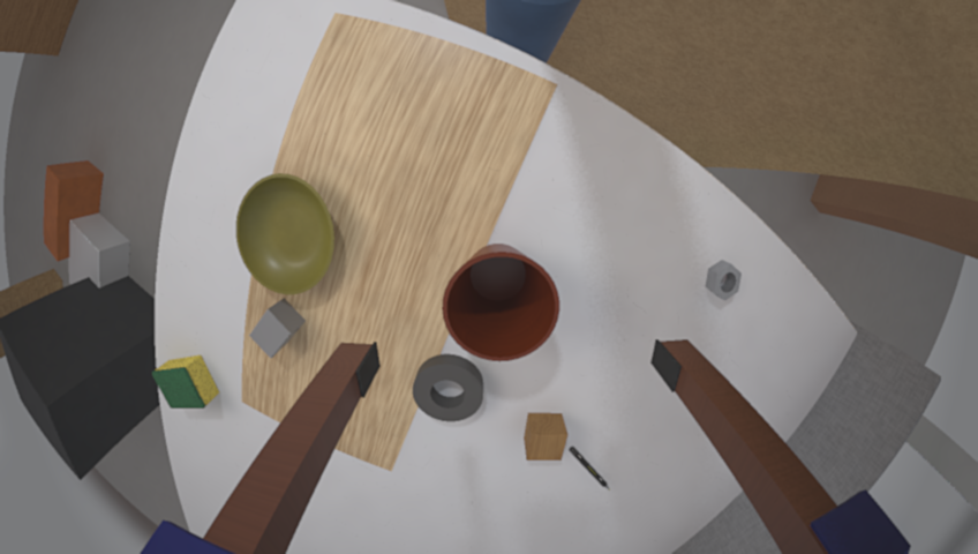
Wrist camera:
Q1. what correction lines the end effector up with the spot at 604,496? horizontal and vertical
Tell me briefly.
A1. Needs 0.141 m to the right and 0.329 m down to point at the spot at 604,496.

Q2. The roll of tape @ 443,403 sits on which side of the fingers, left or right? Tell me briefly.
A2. Left, judging by the image.

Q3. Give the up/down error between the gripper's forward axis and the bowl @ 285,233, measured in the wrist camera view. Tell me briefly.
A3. Moving 0.015 m up aligns it.

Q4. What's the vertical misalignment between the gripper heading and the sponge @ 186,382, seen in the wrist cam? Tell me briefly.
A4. 0.146 m down.

